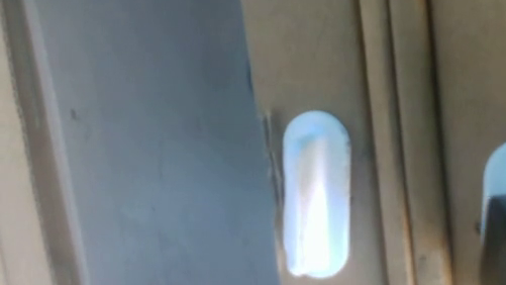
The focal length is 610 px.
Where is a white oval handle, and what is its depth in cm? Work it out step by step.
Location: (315, 193)
Endpoints: (316, 110), (316, 278)
Span in pixels = 278 - 110 = 168 px
True span ≈ 3.8 cm
Depth = focal length × true span / span in pixels = 610 × 3.8 / 168 = 13.8 cm
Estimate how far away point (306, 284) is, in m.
0.140
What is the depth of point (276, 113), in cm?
13.1
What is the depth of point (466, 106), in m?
0.117
